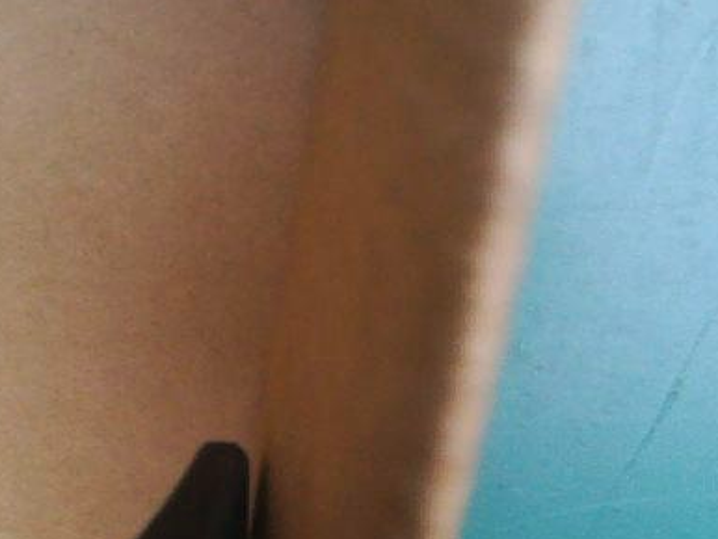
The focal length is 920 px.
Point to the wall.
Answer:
(397, 236)

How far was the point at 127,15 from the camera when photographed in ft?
0.526

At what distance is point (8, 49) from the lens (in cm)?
16.2

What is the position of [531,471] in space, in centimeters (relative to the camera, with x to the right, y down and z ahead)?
(3.4, 4.0, 18.7)

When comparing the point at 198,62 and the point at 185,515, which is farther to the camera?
the point at 198,62

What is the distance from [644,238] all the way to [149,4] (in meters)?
0.100

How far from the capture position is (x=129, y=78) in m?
0.163

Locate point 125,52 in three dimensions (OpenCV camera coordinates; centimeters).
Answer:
(-4.2, -3.9, 16.2)

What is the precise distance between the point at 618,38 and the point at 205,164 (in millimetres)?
77

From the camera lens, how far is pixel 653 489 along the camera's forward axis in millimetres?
190

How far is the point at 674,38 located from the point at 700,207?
3.1cm

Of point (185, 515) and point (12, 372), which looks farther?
point (12, 372)

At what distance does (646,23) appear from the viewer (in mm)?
167

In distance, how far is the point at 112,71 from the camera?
0.533 feet

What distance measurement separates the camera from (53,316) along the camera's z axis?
17.3 cm

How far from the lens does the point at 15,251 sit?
0.170 meters

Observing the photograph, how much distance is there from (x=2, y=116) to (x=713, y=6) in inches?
5.02
